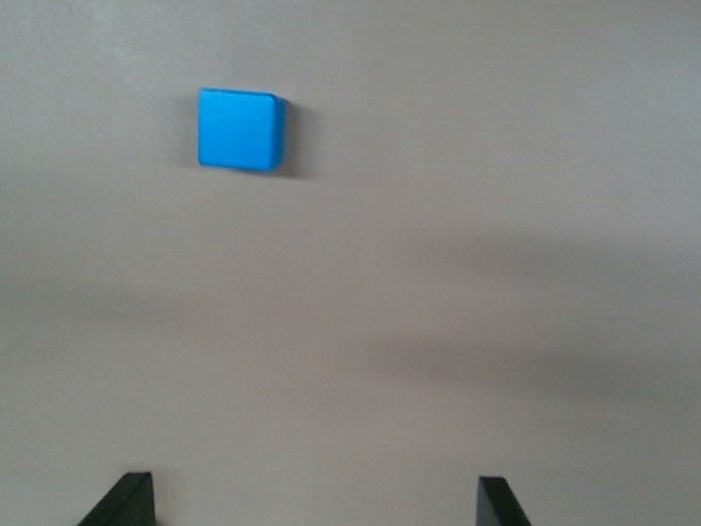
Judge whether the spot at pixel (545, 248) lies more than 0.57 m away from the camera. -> no
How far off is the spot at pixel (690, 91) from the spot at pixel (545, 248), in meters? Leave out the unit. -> 0.145
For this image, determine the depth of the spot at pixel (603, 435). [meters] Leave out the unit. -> 0.455
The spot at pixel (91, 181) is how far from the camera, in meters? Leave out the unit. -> 0.417
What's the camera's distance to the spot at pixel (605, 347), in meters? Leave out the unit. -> 0.435
